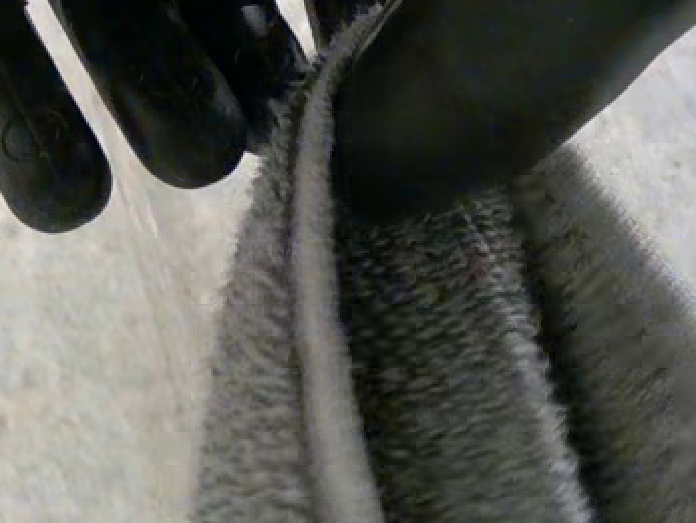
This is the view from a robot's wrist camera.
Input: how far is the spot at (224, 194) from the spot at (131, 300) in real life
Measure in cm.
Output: 11.7
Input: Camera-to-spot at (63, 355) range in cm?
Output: 55.0
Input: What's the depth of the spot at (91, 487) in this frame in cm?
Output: 53.7
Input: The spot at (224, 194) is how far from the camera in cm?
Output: 63.5
